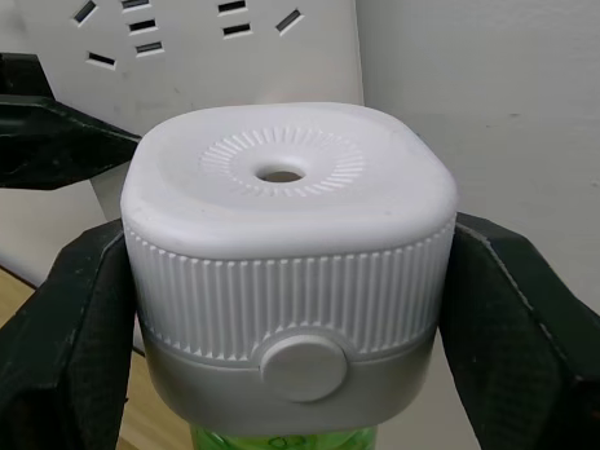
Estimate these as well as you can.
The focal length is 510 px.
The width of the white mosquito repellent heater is 4.9 centimeters.
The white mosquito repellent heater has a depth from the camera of 7.2 centimeters.
